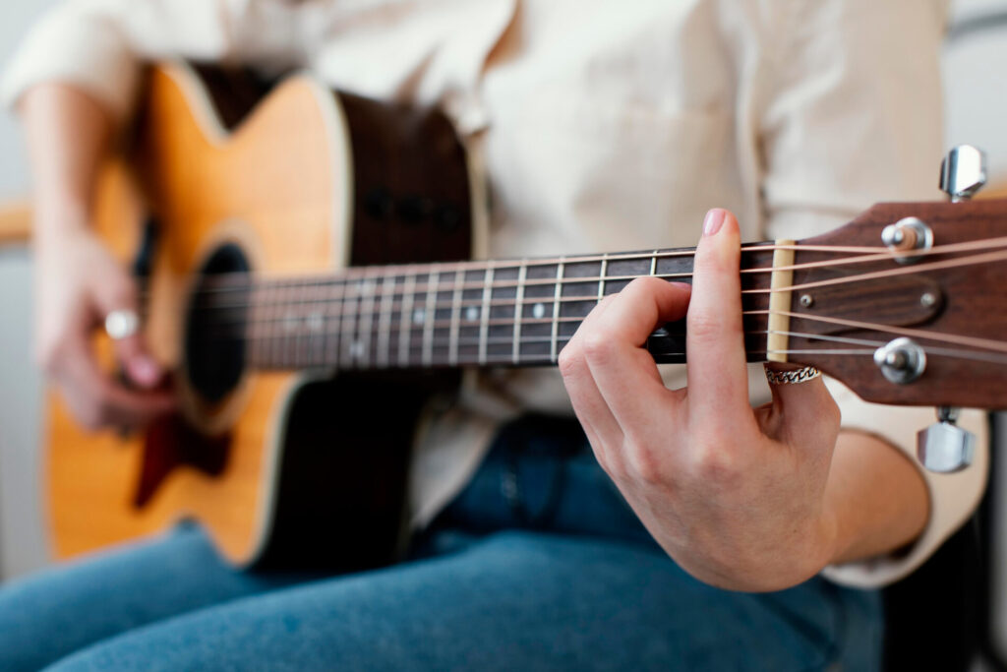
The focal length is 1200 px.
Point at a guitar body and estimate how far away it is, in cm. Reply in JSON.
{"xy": [236, 412], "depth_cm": 73.8}
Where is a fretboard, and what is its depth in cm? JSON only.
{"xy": [452, 310], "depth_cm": 54.7}
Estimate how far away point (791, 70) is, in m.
0.568
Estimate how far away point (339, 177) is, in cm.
66.3
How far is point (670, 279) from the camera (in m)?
0.449
